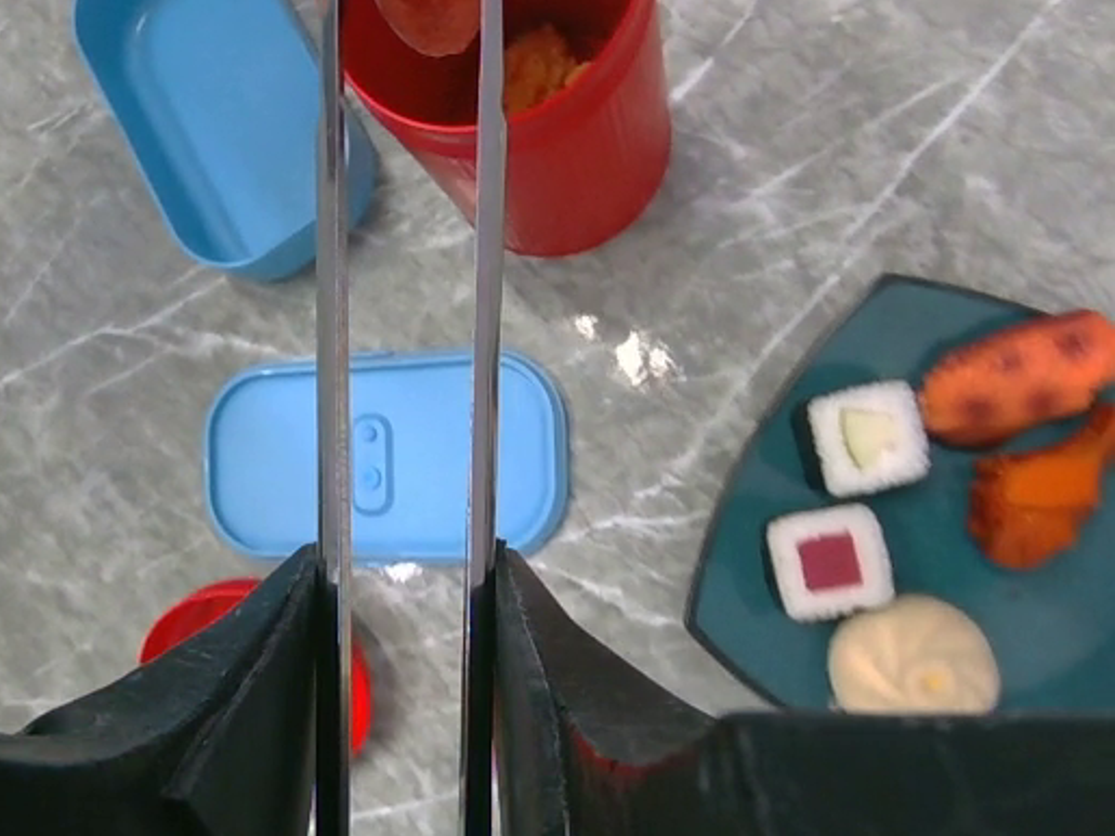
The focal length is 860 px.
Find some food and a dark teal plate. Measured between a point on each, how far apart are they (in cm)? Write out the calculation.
Food: at (1040, 371), depth ~ 31.2 cm
Dark teal plate: at (1044, 616), depth ~ 32.4 cm
Difference across the image ~ 9.3 cm
Depth difference = 32.4 - 31.2 = 1.2 cm
Total distance = sqrt(difference across the image**2 + depth difference**2) = sqrt(9.3**2 + 1.2**2) = 9.4 cm
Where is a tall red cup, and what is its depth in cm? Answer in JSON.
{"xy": [587, 150], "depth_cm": 28.6}
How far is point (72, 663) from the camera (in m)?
0.475
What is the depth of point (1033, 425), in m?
0.322
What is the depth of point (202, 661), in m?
0.094
